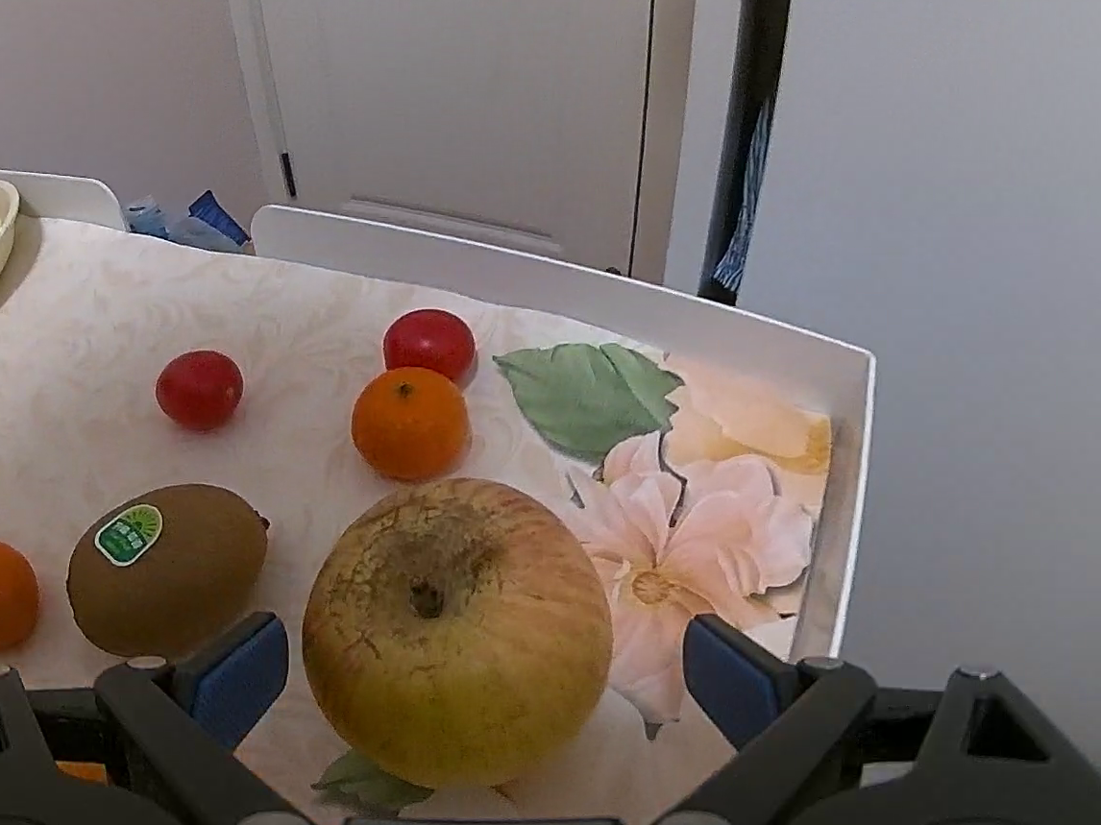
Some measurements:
Input: If the kiwi at [164, 572] swapped spots with whatever lies at the centre of the frame, would the centre item head left or right? Format: JSON
Output: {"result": "left"}
Input: If the picture were mirrored vertically, on which side of the kiwi at [164, 572] would the yellow apple at [458, 616] show up, left or right? Format: JSON
Output: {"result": "right"}
